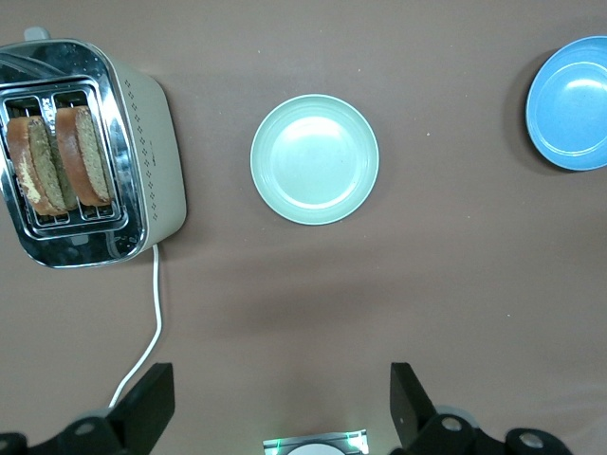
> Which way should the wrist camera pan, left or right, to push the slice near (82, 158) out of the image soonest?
Right
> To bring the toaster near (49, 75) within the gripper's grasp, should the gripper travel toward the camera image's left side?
Yes
